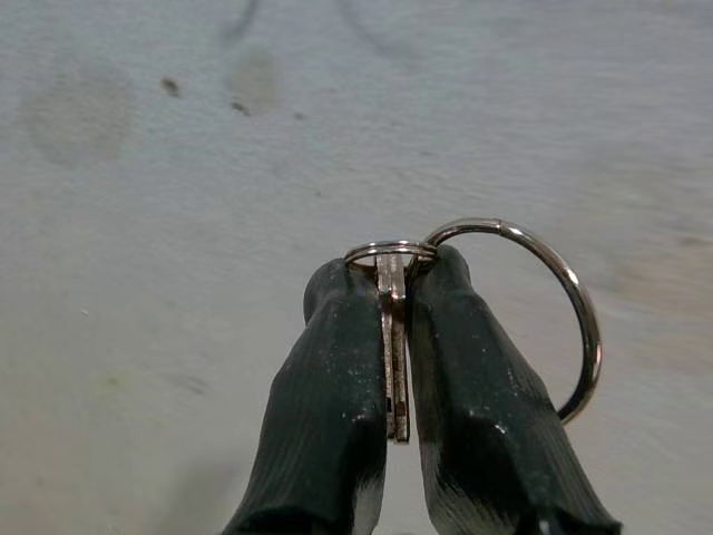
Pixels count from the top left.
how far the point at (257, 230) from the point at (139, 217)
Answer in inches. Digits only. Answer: 2.8
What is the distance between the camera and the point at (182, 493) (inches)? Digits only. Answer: 12.8
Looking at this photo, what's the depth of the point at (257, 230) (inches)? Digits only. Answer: 8.6
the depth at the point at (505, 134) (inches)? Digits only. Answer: 6.5
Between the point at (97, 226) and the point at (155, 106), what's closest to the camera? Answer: point at (155, 106)
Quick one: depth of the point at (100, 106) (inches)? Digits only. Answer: 8.7
